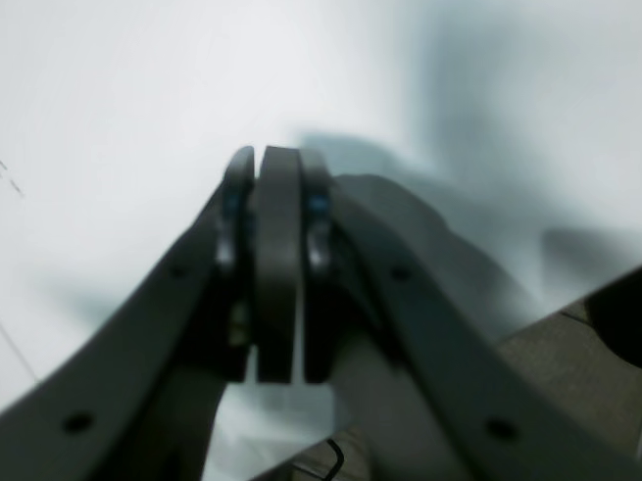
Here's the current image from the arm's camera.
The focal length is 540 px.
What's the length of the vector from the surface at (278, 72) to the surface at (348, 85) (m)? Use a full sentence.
The real-world distance between the surface at (278, 72) and the surface at (348, 85) is approximately 0.019 m.
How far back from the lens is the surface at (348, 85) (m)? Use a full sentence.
The surface at (348, 85) has a depth from the camera of 0.137 m.
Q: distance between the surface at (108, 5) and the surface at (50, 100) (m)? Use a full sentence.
Measured in 3D, the distance from the surface at (108, 5) to the surface at (50, 100) is 0.034 m.
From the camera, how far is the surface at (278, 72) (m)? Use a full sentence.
From the lens, the surface at (278, 72) is about 0.142 m away.
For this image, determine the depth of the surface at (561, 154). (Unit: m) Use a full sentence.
From where the picture was taken, the surface at (561, 154) is about 0.128 m away.
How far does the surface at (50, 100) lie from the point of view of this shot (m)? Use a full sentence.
Along the camera's viewing axis, the surface at (50, 100) is 0.158 m out.
